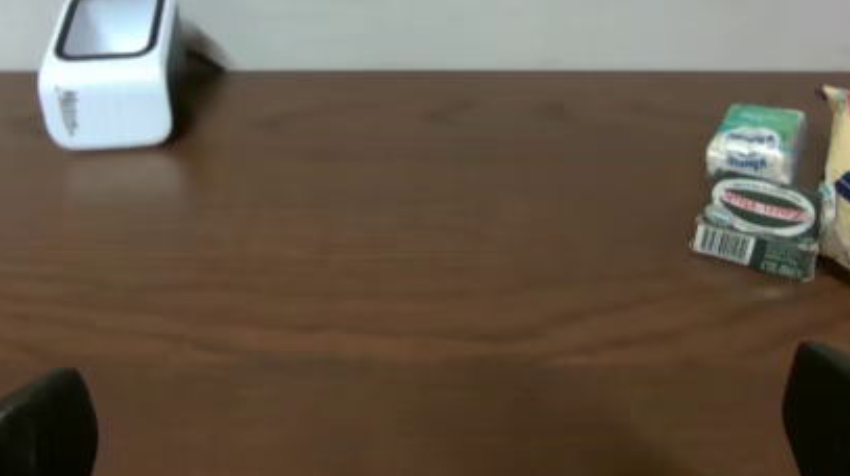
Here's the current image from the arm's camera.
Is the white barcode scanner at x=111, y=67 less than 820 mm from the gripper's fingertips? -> yep
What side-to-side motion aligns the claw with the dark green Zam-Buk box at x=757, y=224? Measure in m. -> right by 0.184 m
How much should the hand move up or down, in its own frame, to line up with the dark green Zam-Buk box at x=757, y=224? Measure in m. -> down by 0.112 m
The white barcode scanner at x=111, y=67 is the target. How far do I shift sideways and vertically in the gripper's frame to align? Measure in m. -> left by 0.217 m; down by 0.055 m
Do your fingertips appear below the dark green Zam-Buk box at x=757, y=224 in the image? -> yep
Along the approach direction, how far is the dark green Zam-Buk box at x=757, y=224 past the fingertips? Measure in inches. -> approximately 10.3 in
